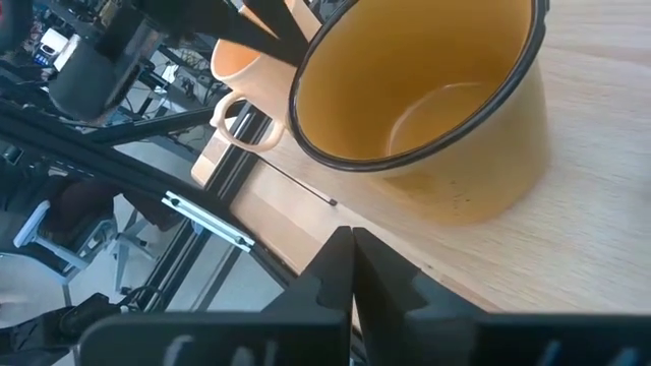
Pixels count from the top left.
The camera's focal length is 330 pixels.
Query: In this image, is the spot at pixel (586, 208) over 38 centimetres away from the camera? Yes or no?
Result: No
Query: what depth is the spot at pixel (480, 281) at
Roughly is fine.
Result: Somewhere near 18 centimetres.
Query: Estimate the distance between the camera and the spot at pixel (117, 255). Roughly is fine.
Result: About 248 centimetres from the camera.
Query: is the spot at pixel (588, 33) further away than 30 centimetres from cam
Yes or no?
Result: No
Query: Measure the spot at pixel (586, 208) to the spot at pixel (588, 33), straight line. Roughly is fine.
Result: Roughly 11 centimetres.
Query: Verify: the spot at pixel (154, 216) has smaller depth from the camera than the spot at pixel (22, 310). Yes or no?
Result: Yes
